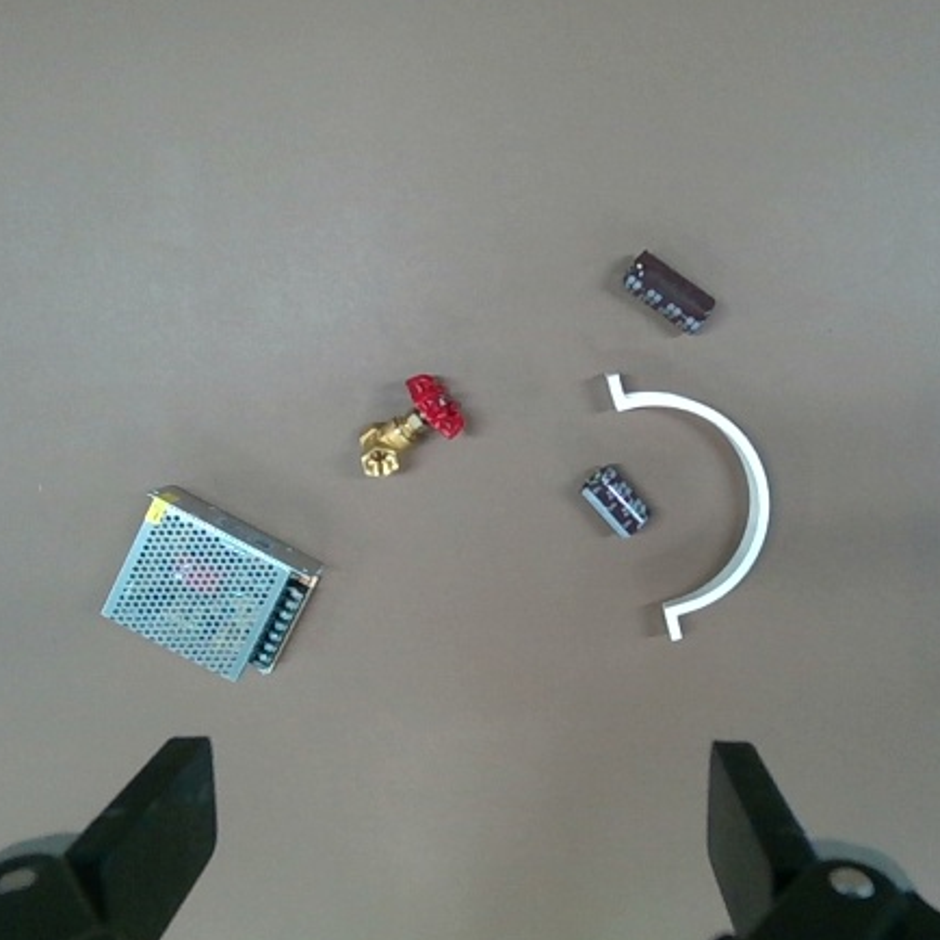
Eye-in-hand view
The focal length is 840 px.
Check whether the red-handled brass valve lies right of the TCP.
[A] Yes [B] No
B

In the picture from the camera on the wrist, what's the up/down difference between the red-handled brass valve and the gripper's direction line?
[A] 6.6 centimetres down [B] 6.6 centimetres up
B

Quick check: fingertips to the red-handled brass valve, along the approach axis, how far?
[A] 61.4 centimetres [B] 41.0 centimetres
B

